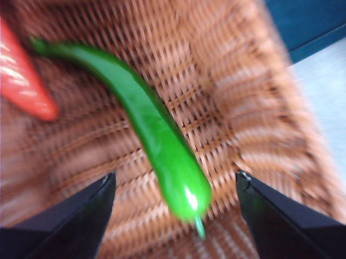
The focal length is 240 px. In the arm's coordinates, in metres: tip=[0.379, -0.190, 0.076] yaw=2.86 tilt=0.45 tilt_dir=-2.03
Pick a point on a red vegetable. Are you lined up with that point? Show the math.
Red vegetable: pixel (21, 81)
Where the gripper would land: (174, 175)
Error right in the picture ~ -0.097 m
Error up in the picture ~ 0.061 m
Picture right, in the arm's axes = (cos(yaw), sin(yaw)) = (cos(2.86), sin(2.86)) = (-0.961, 0.278)
Picture up, in the arm's axes = (-sin(yaw), cos(yaw)) = (-0.278, -0.961)
Move = error right * picture right + error up * picture up = -0.097 * (-0.961, 0.278) + 0.061 * (-0.278, -0.961) = (0.076, -0.086) m
New position = tip + move = (0.379, -0.190) + (0.076, -0.086) = (0.455, -0.276) m
Length of the move = sqrt(0.076**2 + (-0.086)**2) = 0.115 m
Lined up (within 0.02 m)? 0.115 >= 0.02, so no
